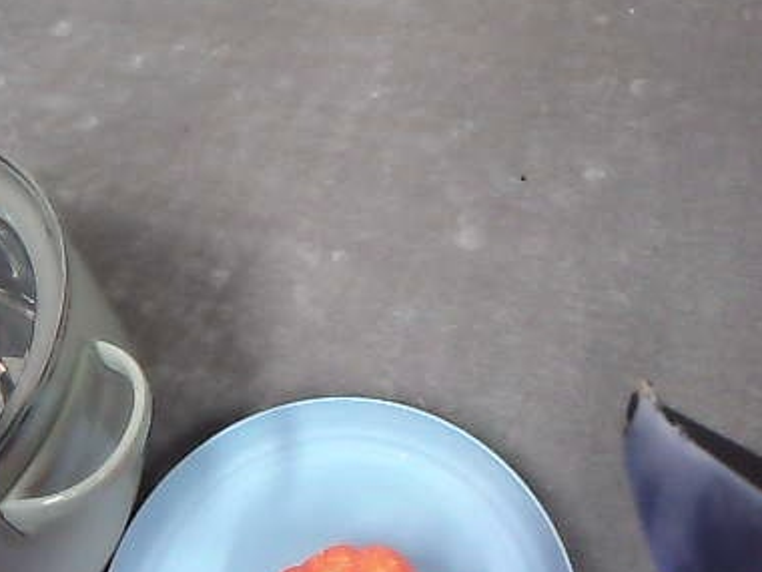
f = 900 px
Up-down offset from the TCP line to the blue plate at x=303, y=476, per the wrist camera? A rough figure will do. Offset is 19 cm down.
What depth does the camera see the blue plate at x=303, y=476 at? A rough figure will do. Around 43 cm.
